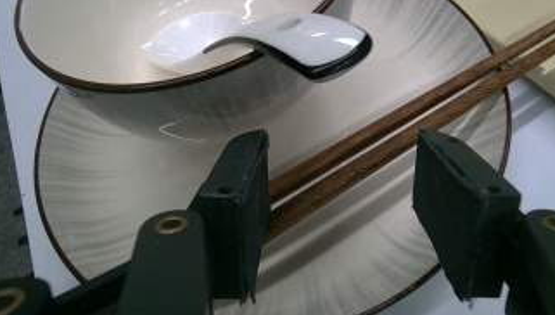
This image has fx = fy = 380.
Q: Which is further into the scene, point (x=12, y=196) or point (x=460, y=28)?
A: point (x=12, y=196)
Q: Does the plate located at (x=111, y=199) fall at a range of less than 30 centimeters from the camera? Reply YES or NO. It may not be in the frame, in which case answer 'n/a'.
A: YES
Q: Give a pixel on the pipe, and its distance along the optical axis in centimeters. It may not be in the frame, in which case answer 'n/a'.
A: n/a
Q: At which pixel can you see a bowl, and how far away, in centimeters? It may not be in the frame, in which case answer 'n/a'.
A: (x=109, y=6), 15 centimeters
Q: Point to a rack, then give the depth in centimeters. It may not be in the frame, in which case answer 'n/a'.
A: n/a
